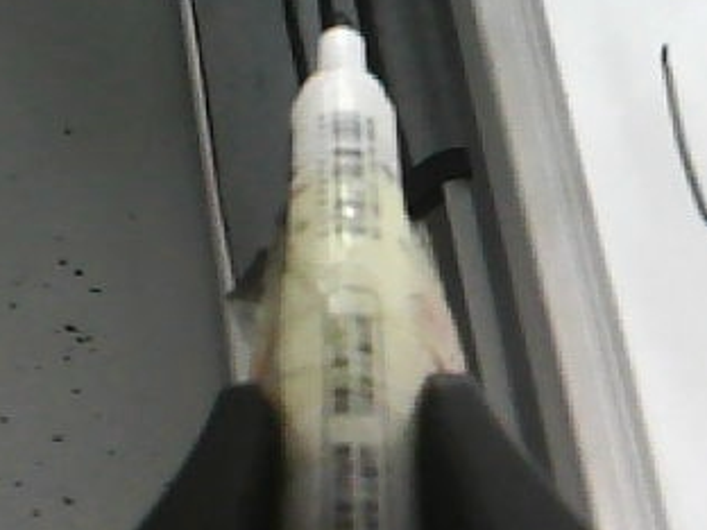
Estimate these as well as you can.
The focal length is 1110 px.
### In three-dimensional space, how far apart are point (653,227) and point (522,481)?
20.1 cm

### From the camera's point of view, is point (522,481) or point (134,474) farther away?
point (134,474)

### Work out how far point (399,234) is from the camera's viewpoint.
12.7 cm

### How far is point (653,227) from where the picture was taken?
28.2 cm

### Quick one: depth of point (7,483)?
101.4 cm

